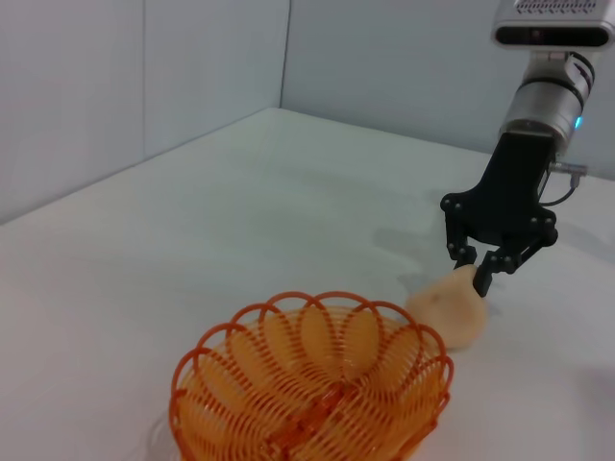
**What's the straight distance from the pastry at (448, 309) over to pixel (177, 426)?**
22.6 cm

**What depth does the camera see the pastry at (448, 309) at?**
43.7 cm

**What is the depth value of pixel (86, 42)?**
54.8 cm

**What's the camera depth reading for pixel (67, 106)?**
55.3 cm

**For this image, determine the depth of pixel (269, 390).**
36.4 cm

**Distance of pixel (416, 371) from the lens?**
38.5 cm

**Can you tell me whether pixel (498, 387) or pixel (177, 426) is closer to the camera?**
pixel (177, 426)

